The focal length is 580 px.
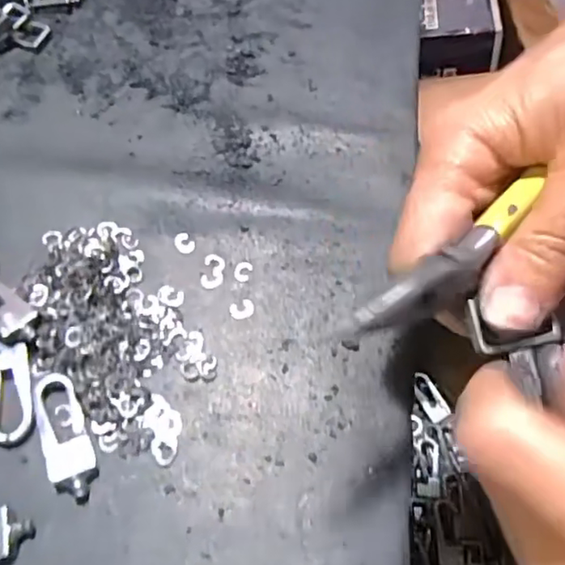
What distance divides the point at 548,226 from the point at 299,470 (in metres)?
0.11

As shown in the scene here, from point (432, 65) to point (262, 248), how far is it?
700 mm

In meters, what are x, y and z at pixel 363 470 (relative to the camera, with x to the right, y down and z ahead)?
(0.027, 0.063, 0.195)

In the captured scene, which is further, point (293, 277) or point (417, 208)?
point (293, 277)

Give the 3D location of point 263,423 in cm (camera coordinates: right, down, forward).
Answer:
(-0.7, 4.9, 20.2)

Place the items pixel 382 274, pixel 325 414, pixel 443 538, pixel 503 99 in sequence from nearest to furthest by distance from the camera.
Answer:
pixel 503 99 → pixel 325 414 → pixel 382 274 → pixel 443 538

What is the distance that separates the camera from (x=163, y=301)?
0.732 ft

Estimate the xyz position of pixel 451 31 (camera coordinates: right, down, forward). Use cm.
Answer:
(22.7, -33.9, 78.4)

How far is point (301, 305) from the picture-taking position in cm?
22.6

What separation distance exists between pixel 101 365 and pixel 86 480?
0.04 meters

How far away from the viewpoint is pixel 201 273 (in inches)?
9.11

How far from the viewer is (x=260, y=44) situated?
301 mm

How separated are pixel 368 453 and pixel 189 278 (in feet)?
0.31

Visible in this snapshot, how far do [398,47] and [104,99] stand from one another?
152mm

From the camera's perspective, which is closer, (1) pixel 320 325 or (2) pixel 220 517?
(2) pixel 220 517

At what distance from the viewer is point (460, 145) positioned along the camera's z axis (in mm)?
171

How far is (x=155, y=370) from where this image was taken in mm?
209

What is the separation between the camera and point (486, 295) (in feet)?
0.53

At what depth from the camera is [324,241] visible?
0.786ft

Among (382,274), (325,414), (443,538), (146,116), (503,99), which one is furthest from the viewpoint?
(443,538)

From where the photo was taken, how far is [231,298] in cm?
22.6

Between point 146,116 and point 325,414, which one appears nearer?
point 325,414

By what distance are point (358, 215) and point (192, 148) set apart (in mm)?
83
